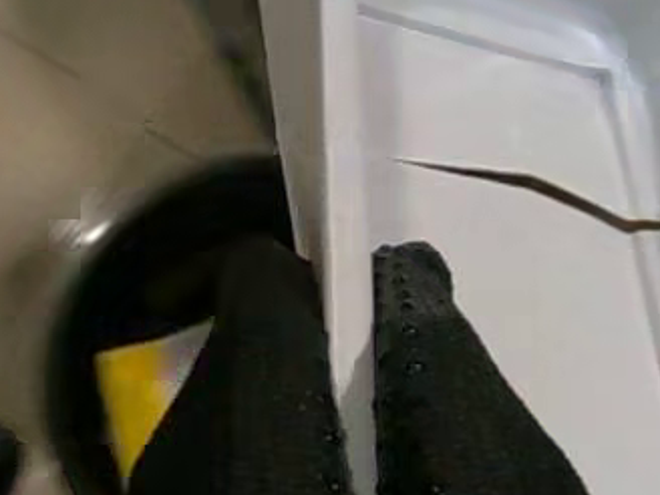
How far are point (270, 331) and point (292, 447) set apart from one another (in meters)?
0.013

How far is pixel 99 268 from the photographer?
1.498ft

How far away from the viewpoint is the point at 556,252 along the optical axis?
0.147m

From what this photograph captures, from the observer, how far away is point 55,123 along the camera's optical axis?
2.495 ft

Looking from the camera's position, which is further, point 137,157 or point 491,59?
point 137,157

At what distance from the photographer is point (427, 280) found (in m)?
0.082

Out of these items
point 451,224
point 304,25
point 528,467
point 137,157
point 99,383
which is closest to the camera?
point 528,467

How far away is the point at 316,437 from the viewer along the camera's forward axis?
64 mm

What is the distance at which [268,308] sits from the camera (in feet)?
0.244

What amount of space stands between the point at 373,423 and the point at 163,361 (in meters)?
0.435

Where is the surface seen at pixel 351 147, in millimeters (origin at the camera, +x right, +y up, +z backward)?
(2, 11, -91)

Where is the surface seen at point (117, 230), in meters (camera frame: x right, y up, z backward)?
(-0.120, 0.009, -0.451)

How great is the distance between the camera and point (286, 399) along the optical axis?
0.065 m

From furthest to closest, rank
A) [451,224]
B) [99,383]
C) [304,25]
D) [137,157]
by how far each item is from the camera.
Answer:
[137,157] > [99,383] > [451,224] > [304,25]

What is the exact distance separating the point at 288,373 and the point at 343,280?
0.018 m

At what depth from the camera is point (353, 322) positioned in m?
0.082

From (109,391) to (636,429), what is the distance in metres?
0.393

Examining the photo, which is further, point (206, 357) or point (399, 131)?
point (399, 131)

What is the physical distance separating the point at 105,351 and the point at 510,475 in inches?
17.69

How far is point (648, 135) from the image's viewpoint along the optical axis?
0.560 ft

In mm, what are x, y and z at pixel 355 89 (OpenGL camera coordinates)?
(3, 19, -96)

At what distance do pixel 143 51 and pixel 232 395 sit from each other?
76.7 centimetres

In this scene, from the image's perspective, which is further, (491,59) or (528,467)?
(491,59)
